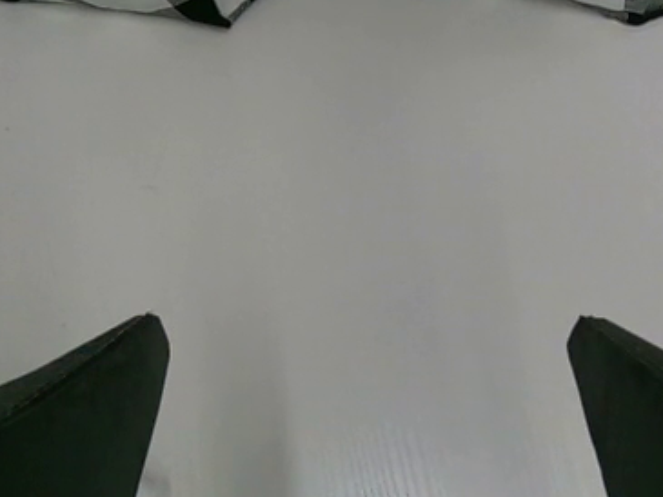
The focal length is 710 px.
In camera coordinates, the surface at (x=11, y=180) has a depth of 366 millimeters.
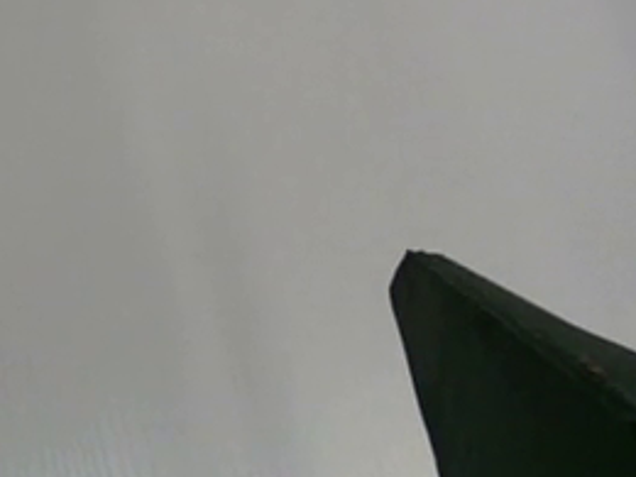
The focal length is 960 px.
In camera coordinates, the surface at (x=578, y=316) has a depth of 453 millimeters.
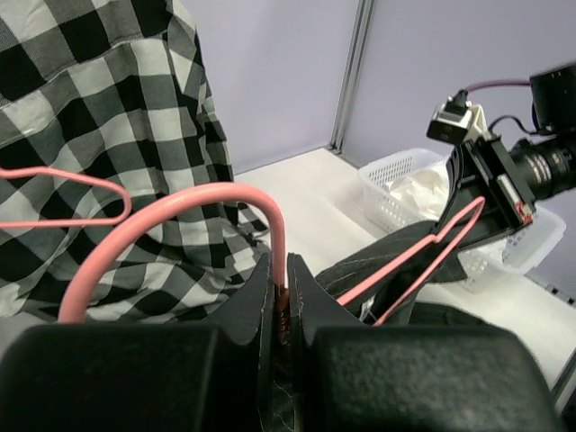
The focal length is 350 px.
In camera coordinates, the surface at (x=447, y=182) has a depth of 682 millimeters.
